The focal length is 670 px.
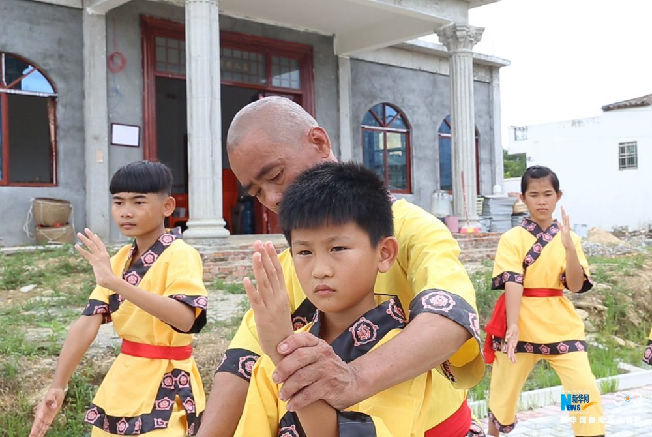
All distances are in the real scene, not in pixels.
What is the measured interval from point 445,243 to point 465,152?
11695 millimetres

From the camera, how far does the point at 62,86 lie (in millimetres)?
10555

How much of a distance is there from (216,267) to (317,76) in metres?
6.38

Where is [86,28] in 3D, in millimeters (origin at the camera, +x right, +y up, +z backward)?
(-3851, 3055, -10695)

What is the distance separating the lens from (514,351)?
14.5 ft

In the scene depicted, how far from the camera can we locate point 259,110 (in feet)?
6.40

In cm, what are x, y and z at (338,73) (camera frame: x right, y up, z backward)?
(26, 308, -1413)

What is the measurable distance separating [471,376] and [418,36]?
493 inches

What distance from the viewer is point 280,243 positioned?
32.9 feet

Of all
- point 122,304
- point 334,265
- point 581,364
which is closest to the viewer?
point 334,265

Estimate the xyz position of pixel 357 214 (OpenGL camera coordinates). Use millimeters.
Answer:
(72, 10, -1521)

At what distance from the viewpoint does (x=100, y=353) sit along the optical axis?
5152 mm

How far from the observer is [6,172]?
1018cm

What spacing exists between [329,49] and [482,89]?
5.35 meters

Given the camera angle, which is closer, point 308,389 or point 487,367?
point 308,389

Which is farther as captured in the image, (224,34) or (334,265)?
(224,34)

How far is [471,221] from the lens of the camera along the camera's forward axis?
13.2m

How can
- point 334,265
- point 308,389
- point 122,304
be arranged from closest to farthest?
point 308,389
point 334,265
point 122,304

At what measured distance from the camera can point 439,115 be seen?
53.3 feet

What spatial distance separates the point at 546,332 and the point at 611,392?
194 cm

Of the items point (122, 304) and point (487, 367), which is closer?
point (122, 304)

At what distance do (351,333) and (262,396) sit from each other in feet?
0.84

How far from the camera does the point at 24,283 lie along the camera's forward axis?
755cm
